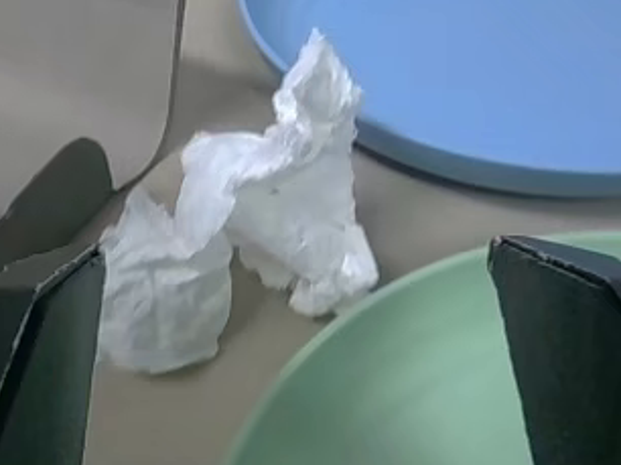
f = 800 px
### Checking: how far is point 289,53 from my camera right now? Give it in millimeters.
about 260 millimeters

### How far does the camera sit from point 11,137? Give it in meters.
about 0.237 meters

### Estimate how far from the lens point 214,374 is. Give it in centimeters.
about 19.0 centimeters

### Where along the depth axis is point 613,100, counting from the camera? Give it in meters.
about 0.261 meters

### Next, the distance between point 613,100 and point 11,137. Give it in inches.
about 7.4 inches

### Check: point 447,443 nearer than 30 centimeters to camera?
yes

